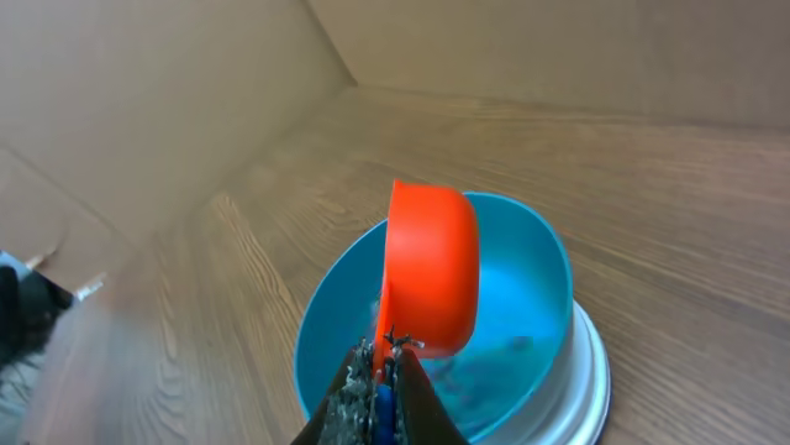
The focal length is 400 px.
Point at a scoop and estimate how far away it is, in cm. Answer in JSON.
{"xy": [431, 267], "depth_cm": 12.0}
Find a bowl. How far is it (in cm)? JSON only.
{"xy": [531, 284], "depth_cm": 25.7}
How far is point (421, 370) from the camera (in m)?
0.079
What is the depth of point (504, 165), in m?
0.445
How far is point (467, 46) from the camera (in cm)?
52.9
